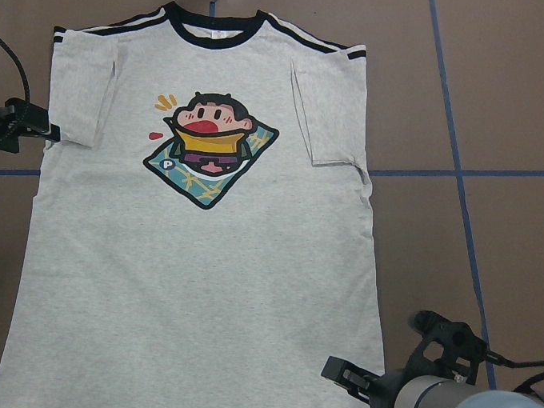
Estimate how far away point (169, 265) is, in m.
0.839
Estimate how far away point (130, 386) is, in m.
0.777
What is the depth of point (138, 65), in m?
0.970
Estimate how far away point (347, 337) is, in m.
0.807
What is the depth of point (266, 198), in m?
0.881
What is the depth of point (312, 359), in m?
0.793
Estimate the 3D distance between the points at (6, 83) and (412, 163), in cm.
69.1
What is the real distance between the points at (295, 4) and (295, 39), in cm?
9.0
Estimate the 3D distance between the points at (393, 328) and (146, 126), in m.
0.505
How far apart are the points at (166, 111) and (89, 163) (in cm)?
15.6
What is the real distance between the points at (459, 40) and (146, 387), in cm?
79.8
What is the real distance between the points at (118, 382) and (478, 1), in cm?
91.9
